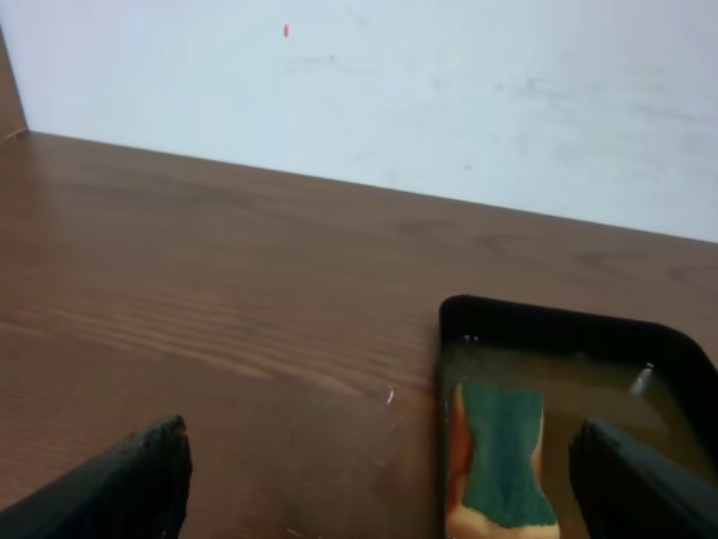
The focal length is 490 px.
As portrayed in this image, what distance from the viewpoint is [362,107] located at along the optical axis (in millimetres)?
559

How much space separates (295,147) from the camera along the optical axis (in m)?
0.60

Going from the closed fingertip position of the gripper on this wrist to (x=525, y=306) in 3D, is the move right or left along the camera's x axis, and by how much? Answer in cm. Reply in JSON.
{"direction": "right", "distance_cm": 11.8}

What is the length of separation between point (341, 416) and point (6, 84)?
2.051 ft

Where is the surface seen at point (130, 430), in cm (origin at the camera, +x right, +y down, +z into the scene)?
(-12.9, 9.1, 28.1)

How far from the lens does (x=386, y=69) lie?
1.745 ft

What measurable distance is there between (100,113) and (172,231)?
10.71 inches

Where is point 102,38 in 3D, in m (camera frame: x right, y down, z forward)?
(-0.300, -0.270, 0.579)

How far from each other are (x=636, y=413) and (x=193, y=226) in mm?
411

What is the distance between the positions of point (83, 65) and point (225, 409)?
0.52 m

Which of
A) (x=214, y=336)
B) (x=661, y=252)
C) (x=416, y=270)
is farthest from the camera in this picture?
(x=661, y=252)

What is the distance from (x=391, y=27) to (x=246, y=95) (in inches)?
7.39

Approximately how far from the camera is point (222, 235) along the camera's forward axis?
475mm

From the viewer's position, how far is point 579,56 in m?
0.49

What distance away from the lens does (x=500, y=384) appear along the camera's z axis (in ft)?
1.08

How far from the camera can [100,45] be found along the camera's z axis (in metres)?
0.58

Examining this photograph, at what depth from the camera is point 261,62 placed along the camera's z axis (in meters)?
0.56

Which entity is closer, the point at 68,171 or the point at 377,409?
the point at 377,409

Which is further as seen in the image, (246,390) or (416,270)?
(416,270)

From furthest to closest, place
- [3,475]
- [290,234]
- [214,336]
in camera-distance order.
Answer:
[290,234]
[214,336]
[3,475]

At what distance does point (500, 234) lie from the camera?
0.53 metres

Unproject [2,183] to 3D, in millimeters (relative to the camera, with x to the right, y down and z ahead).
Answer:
(-375, -90, 525)

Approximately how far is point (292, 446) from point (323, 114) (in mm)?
407

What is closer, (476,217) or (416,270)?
(416,270)

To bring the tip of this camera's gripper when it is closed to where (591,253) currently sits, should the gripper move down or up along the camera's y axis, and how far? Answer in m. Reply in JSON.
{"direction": "up", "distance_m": 0.051}

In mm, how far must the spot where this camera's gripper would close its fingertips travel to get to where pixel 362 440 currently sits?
202

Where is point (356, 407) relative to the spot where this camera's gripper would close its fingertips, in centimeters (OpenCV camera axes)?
(-0.5, 5.4, 21.3)
